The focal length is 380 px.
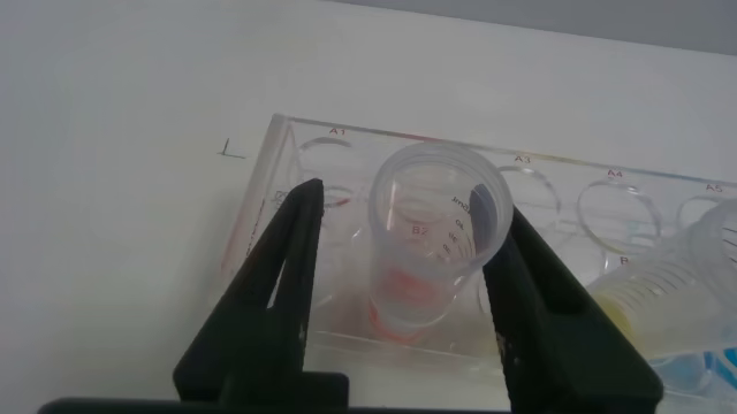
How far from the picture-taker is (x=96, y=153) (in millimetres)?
225

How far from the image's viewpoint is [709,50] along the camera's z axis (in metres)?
0.281

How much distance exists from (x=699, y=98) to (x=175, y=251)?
35.7 centimetres

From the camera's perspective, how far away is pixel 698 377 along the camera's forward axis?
0.172 metres

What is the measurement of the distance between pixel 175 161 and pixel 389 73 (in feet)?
0.502

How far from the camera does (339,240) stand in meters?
0.201

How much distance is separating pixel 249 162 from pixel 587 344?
0.199 meters

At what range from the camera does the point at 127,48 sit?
26.7 cm

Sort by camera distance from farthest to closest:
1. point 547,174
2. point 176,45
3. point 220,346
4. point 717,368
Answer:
point 176,45 → point 547,174 → point 717,368 → point 220,346

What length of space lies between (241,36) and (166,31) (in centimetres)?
5.6

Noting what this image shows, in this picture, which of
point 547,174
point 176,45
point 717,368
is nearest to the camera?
point 717,368

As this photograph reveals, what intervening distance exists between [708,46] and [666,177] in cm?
13.4

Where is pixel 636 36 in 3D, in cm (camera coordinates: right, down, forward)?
(20.5, -13.3, 28.0)

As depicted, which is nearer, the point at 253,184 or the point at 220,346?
the point at 220,346

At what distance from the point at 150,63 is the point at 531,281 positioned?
285 millimetres

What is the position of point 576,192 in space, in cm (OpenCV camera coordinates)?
(12.6, -1.1, 22.2)

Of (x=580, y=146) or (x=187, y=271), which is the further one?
(x=580, y=146)

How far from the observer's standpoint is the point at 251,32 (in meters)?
0.278

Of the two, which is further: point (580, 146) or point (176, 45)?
point (176, 45)

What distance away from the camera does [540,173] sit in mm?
228

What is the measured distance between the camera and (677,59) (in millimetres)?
278

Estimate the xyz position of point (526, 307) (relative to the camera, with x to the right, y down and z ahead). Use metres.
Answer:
(0.034, 0.020, 0.078)

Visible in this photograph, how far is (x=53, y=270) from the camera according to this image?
191 mm
